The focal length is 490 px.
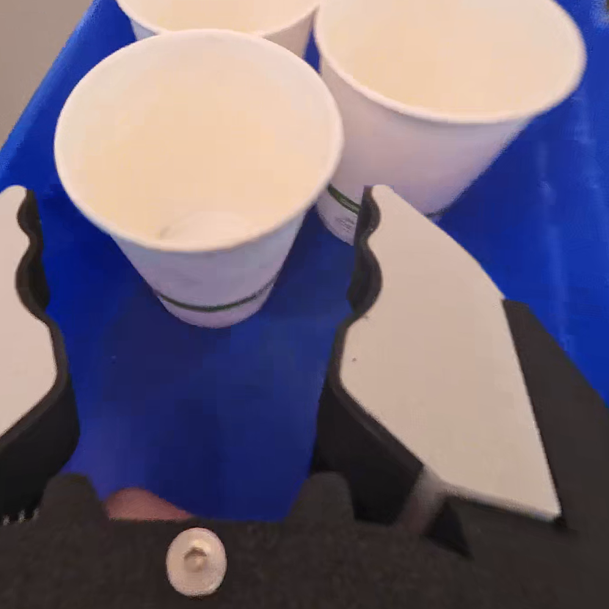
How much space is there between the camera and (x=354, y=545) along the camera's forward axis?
0.057 m

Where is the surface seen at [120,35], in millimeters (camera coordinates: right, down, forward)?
(-83, -122, 195)

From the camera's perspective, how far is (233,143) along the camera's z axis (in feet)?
0.545

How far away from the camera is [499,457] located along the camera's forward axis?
7.3cm

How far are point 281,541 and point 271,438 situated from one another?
171 mm

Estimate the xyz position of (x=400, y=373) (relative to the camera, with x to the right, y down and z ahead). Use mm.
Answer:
(13, 9, 80)

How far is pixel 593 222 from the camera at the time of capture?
0.200 meters

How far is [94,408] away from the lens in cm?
21.5

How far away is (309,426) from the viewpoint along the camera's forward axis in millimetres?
228

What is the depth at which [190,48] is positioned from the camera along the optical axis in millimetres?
154

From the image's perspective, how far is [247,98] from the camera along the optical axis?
0.527 ft

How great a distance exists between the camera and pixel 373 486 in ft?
0.255

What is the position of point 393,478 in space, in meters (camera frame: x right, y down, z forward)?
(0.010, 0.022, 0.074)
